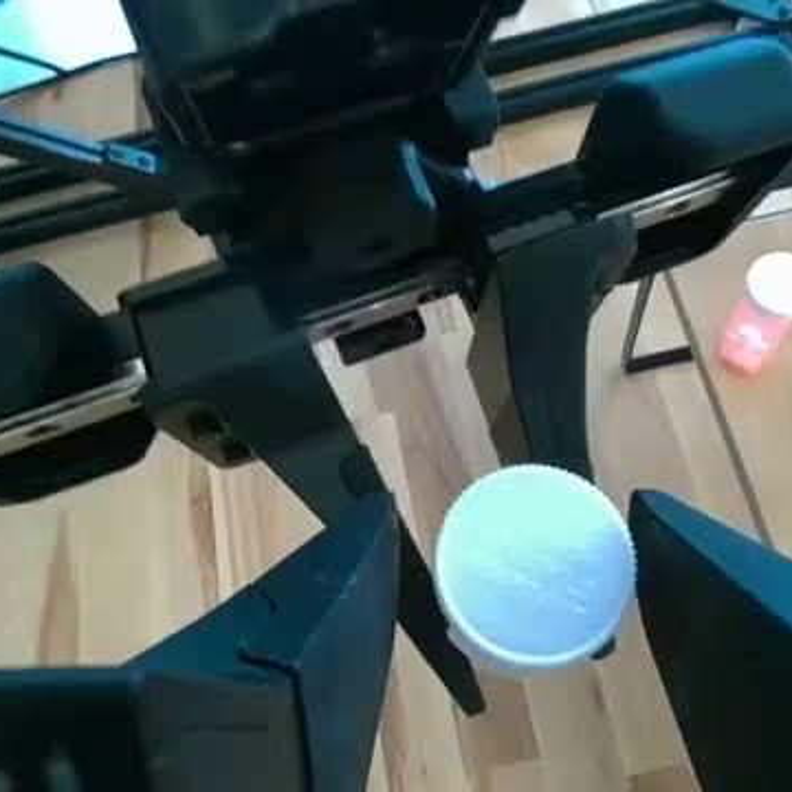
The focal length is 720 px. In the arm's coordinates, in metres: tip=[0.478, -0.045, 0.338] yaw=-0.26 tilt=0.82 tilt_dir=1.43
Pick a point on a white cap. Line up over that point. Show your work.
White cap: at (537, 559)
Where the gripper would land: (527, 517)
Error right in the picture ~ 0.001 m
Error up in the picture ~ -0.009 m
Picture right, in the arm's axes = (cos(yaw), sin(yaw)) = (cos(-0.26), sin(-0.26)) = (0.966, -0.257)
Picture up, in the arm's axes = (-sin(yaw), cos(yaw)) = (0.257, 0.966)
Move = error right * picture right + error up * picture up = 0.001 * (0.966, -0.257) + (-0.009) * (0.257, 0.966) = (-0.001, -0.009) m
New position = tip + move = (0.478, -0.045) + (-0.001, -0.009) = (0.477, -0.054) m
Length of the move = sqrt((-0.001)**2 + (-0.009)**2) = 0.009 m
Lined up before the move (within 0.02 m)? 0.009 < 0.02, so yes
